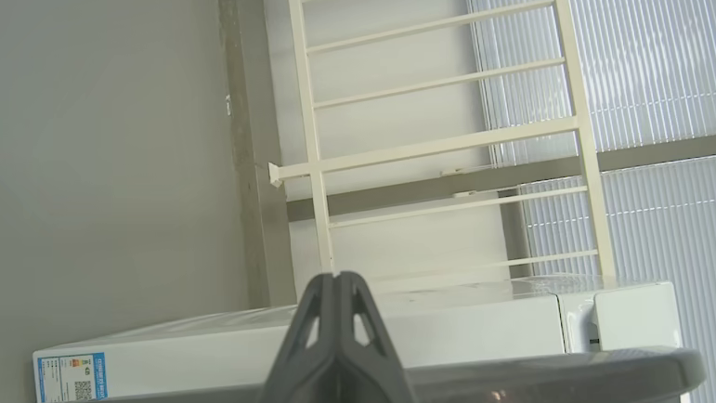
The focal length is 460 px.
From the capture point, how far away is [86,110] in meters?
0.726

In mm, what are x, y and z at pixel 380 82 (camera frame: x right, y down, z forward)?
(57, -303, 1154)

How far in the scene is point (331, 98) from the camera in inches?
46.26

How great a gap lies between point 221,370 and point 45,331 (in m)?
0.286

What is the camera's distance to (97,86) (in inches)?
29.62

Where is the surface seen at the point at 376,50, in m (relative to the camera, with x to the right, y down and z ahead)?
(0.048, -0.387, 1.163)

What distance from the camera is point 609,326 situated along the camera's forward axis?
0.457 m

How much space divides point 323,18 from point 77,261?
853 mm

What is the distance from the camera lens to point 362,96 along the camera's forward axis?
1157 mm

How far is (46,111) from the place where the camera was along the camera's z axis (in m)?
0.649

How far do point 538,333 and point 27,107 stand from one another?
72.1 cm

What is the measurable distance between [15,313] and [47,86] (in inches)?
13.05

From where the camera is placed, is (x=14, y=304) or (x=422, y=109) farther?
(x=422, y=109)

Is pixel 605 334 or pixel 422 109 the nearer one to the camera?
pixel 605 334

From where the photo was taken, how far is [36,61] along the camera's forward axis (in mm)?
643

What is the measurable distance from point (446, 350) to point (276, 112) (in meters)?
0.902

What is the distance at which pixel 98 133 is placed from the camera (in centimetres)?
74.1

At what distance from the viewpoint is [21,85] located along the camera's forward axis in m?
0.613

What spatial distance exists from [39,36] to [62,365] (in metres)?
0.478

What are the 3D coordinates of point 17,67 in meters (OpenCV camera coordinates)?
(-0.478, -0.188, 0.609)
